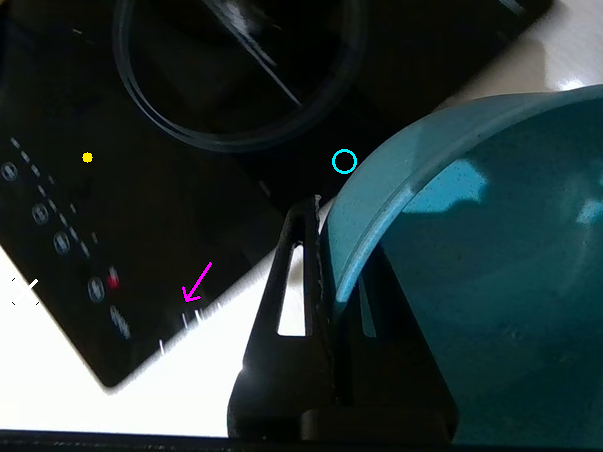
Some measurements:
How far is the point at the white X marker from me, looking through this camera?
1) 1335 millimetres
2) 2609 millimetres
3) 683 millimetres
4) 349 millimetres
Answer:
4
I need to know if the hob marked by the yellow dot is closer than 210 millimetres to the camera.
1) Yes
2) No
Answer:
2
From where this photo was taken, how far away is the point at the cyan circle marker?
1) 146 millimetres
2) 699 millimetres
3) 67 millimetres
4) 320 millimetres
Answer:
4
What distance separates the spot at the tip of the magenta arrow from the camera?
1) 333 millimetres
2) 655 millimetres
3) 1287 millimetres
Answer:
1
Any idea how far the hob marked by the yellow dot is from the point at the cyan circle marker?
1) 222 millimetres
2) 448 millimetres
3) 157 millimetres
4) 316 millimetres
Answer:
1
